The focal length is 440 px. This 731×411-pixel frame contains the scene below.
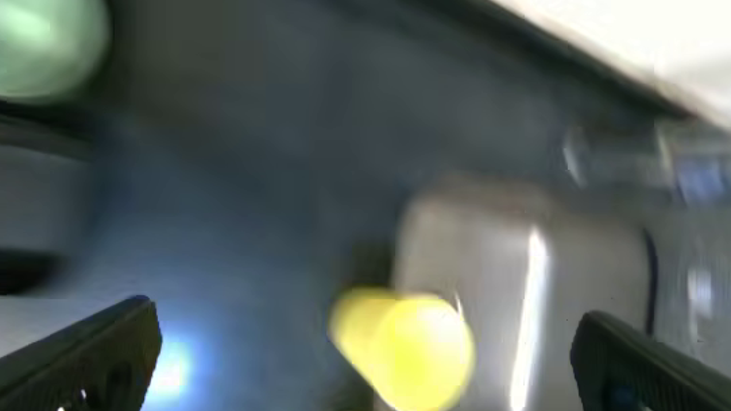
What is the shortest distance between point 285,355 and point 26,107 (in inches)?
9.25

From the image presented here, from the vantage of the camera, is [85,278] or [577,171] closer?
[85,278]

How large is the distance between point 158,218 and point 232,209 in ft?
0.163

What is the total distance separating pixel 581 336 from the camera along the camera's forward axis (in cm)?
9.7

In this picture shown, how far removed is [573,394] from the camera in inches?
20.69

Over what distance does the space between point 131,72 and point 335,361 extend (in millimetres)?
259

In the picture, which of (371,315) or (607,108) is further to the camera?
(607,108)

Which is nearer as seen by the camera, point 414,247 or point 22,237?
point 22,237

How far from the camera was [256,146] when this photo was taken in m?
0.317

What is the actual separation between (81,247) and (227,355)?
12.0 cm

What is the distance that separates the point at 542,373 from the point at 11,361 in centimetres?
52.2

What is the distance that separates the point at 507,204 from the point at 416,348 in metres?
0.225

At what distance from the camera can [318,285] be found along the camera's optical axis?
0.345 metres

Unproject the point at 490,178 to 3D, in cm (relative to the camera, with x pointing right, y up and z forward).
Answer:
(12.5, 2.7, 44.8)

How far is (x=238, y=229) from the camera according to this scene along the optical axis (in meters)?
0.309

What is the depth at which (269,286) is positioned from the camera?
322 millimetres

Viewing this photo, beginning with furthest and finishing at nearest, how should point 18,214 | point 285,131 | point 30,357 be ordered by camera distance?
point 285,131
point 18,214
point 30,357

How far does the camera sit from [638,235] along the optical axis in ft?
1.983

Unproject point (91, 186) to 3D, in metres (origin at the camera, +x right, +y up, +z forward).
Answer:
(-0.169, 0.012, 0.259)

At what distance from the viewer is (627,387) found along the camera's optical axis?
83mm

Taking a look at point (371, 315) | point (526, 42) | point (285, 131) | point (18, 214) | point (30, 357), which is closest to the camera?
point (30, 357)

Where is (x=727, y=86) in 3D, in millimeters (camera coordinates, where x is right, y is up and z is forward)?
(401, 132, 500)

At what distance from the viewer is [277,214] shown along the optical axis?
325 millimetres
